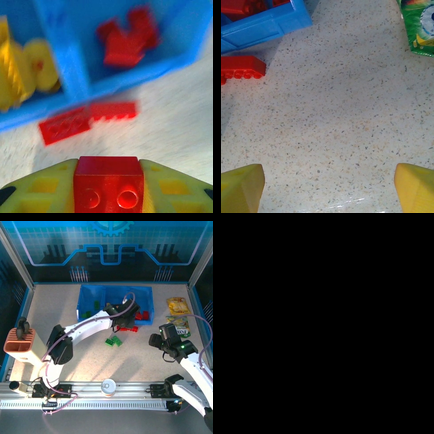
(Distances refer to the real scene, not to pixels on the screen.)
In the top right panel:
* **straight-line distance the spot at 243,190 to the spot at 306,12:** 19.3 centimetres.
* **depth of the spot at 320,168:** 22.0 centimetres.
* **viewer distance to the spot at 320,123:** 22.7 centimetres.
* **distance from the spot at 331,60 to the spot at 416,66:** 10.7 centimetres.
* **the spot at 409,130 distance to camera:** 20.5 centimetres.
* **the spot at 243,190 z-depth:** 7.2 centimetres.
* **depth to the spot at 416,66:** 21.3 centimetres.
* **viewer distance to the spot at 331,60:** 23.5 centimetres.
